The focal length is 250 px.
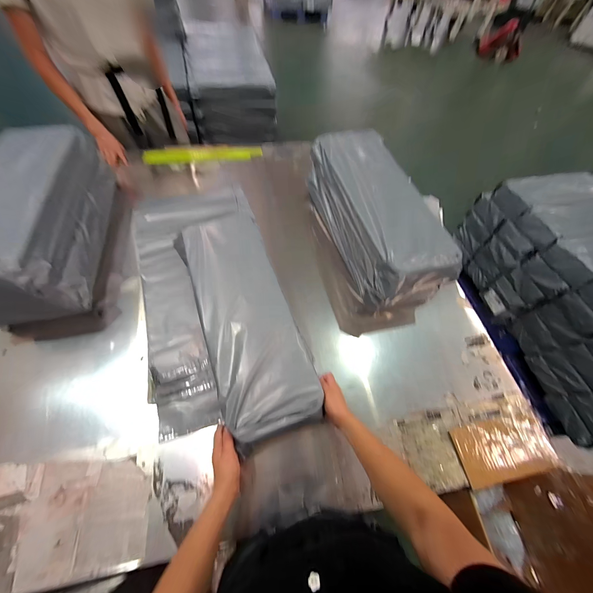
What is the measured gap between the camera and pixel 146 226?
908mm

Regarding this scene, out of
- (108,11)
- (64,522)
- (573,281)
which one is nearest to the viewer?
(64,522)

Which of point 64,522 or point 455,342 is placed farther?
point 455,342

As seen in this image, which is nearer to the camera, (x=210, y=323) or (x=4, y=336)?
(x=210, y=323)

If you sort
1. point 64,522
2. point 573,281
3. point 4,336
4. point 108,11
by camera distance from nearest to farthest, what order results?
point 64,522 → point 4,336 → point 108,11 → point 573,281

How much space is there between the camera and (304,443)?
1.943ft

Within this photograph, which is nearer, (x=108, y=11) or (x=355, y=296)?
(x=355, y=296)

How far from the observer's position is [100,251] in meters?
0.803

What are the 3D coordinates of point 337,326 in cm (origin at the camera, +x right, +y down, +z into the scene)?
(12.0, 8.8, 72.7)

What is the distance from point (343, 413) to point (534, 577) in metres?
0.804

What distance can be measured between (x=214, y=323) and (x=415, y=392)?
0.541 meters

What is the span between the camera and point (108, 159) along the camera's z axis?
1.084m

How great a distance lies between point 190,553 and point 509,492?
35.35 inches

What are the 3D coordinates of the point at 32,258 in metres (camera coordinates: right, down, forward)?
(-0.610, -0.087, 0.575)

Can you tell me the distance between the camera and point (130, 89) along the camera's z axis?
1.106m

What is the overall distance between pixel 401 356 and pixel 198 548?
575 millimetres

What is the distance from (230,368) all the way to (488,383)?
69.2 centimetres

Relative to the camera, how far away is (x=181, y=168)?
112.1 centimetres

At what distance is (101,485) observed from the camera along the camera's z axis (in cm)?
50.7

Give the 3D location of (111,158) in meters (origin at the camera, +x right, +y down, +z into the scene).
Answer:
(-0.809, -0.603, 1.088)

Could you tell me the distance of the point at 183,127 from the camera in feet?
4.411

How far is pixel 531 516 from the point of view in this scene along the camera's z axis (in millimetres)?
678

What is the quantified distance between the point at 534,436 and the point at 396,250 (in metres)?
0.578
